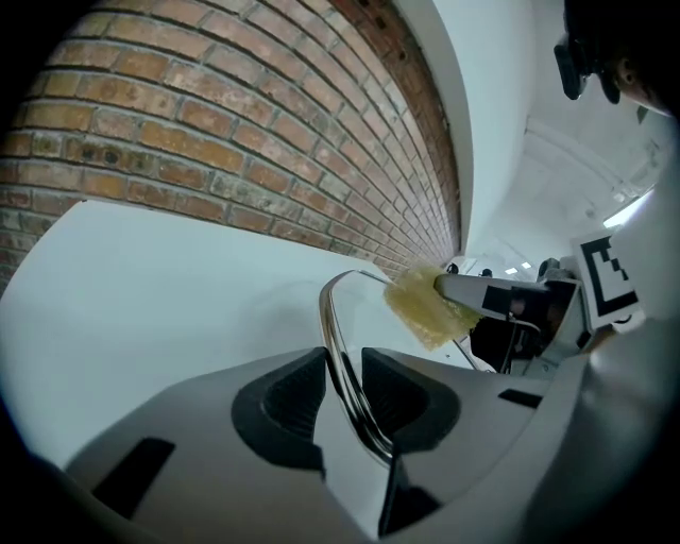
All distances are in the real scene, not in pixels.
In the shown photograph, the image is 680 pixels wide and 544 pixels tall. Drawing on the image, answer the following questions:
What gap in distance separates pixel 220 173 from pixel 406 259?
3.979 ft

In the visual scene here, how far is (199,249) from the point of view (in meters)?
0.17

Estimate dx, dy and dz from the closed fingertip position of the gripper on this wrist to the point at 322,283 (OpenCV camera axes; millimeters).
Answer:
(-45, -29, 190)

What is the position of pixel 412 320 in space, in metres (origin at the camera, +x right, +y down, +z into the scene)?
(0.078, 0.056, 0.165)

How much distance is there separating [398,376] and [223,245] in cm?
26.6

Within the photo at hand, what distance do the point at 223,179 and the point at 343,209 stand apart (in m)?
0.37

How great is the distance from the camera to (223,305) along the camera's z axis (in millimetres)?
146

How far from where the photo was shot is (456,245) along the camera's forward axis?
2.12m

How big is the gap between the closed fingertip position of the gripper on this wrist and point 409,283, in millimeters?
102

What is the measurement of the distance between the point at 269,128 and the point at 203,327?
37.9cm

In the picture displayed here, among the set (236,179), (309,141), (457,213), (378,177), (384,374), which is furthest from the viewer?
(457,213)

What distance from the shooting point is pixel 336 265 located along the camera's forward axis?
41.2 cm

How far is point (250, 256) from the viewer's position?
23.2 centimetres

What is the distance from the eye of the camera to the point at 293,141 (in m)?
0.30

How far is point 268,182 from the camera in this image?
0.34m

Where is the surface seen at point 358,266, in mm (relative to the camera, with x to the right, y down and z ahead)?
(54, -13, 514)

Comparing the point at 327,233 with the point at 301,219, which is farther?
the point at 327,233

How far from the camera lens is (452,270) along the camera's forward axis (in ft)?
7.94

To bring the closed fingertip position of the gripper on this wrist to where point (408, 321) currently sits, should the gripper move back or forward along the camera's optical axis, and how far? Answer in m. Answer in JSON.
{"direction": "forward", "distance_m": 0.058}

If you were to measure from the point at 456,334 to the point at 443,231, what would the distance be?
1.49m

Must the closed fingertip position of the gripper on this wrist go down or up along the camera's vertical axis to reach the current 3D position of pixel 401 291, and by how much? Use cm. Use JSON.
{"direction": "up", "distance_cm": 2.9}

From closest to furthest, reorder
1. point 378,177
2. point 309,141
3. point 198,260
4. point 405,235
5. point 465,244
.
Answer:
point 198,260
point 309,141
point 378,177
point 405,235
point 465,244

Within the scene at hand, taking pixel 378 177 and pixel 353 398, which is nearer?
pixel 353 398

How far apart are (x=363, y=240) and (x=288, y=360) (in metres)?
0.67

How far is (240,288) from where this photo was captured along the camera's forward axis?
6.97 inches

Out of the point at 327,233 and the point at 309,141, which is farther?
the point at 327,233

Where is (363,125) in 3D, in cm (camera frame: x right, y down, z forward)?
(6.1, -40.2, 35.6)
